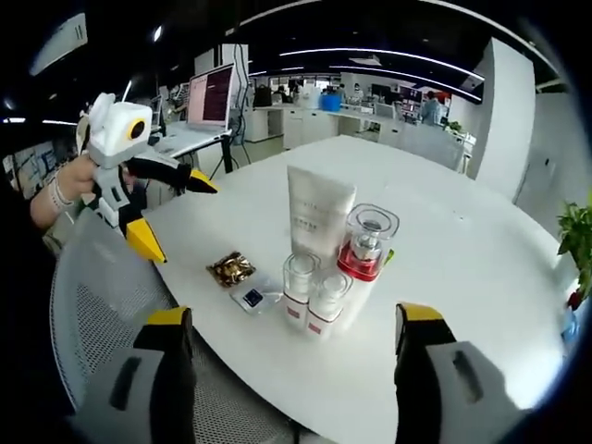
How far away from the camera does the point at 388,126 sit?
1917mm

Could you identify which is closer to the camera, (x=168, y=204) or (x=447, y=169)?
(x=168, y=204)

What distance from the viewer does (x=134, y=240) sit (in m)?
0.12

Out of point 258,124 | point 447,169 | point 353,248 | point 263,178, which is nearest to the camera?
point 353,248

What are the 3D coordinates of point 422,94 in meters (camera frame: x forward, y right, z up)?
(2.960, 2.851, 2.838)

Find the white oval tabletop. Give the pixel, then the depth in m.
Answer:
(445, 240), 0.346 m

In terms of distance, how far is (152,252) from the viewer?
126 millimetres

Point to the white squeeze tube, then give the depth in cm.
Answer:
(318, 215), 15.4 cm

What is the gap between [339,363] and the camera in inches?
7.14

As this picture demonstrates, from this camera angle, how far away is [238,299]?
255 mm

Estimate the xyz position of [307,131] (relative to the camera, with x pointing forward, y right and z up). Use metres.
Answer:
(2.655, 0.192, 1.323)

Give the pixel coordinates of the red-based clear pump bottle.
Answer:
(366,242)

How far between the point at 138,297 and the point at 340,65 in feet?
19.91

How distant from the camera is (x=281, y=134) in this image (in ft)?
11.44

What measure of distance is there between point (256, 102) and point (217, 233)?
3.44m

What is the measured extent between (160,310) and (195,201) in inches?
12.46

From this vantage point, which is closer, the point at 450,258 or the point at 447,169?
the point at 450,258

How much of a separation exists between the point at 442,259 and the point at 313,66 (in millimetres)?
5994

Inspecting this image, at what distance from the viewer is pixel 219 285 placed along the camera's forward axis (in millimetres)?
273

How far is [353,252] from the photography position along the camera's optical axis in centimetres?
14.7

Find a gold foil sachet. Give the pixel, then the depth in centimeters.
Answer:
(232, 268), 29.9 centimeters
